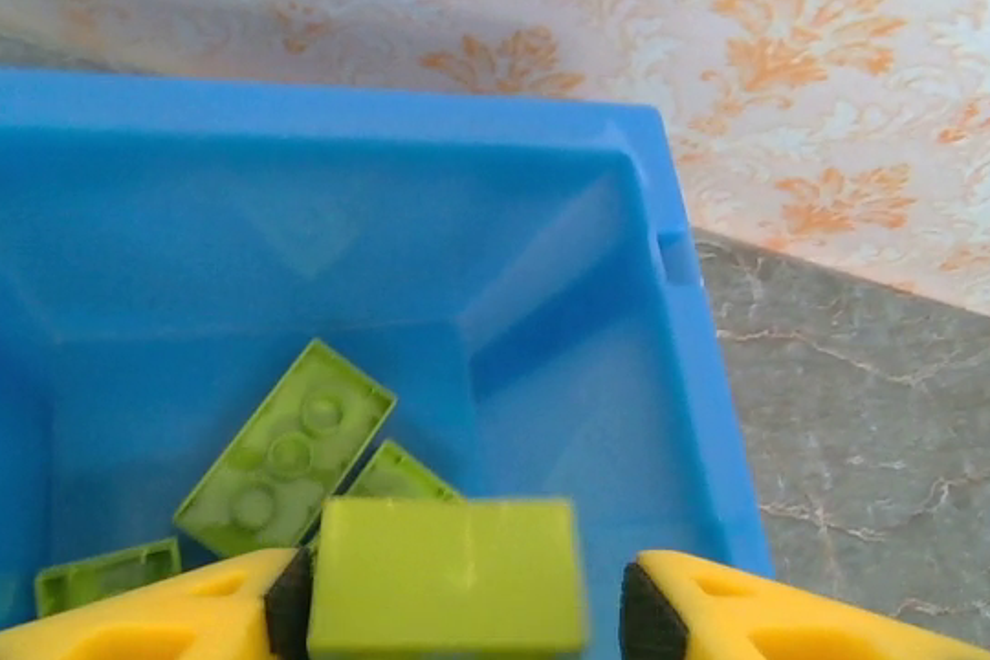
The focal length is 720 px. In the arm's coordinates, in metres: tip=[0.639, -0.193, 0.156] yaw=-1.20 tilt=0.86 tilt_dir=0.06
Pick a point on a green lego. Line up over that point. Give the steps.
Green lego: pixel (261, 494)
Where the gripper would land: (467, 583)
Gap right in the image: about -0.020 m
Gap up in the image: about 0.025 m
Image right, in the arm's axes = (cos(yaw), sin(yaw)) = (cos(-1.20), sin(-1.20)) = (0.362, -0.932)
Image up, in the arm's axes = (-sin(yaw), cos(yaw)) = (0.932, 0.362)
Move = gap right * image right + gap up * image up = -0.020 * (0.362, -0.932) + 0.025 * (0.932, 0.362) = (0.016, 0.028) m
New position = tip + move = (0.639, -0.193) + (0.016, 0.028) = (0.655, -0.165) m
Length of the move = sqrt(0.016^2 + 0.028^2) = 0.032 m
Lined up already (within 0.02 m)? 0.032 >= 0.02, so no
